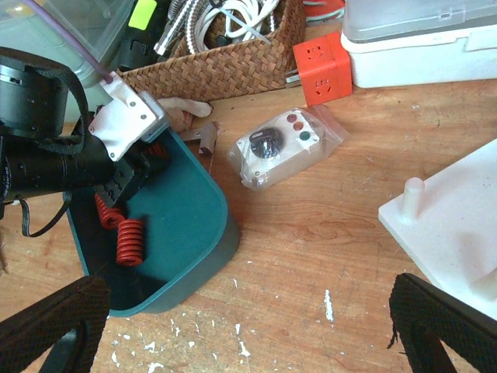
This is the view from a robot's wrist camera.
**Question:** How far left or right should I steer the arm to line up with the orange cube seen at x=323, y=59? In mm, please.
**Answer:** 84 millimetres to the right, more or less.

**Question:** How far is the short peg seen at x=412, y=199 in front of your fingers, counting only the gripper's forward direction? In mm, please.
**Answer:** 142 millimetres ahead.

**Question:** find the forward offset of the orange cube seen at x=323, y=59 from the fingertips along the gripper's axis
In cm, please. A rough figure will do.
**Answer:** Something like 31 centimetres.

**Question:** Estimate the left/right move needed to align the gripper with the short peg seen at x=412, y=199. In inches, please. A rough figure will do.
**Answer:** It's 5 inches to the right.

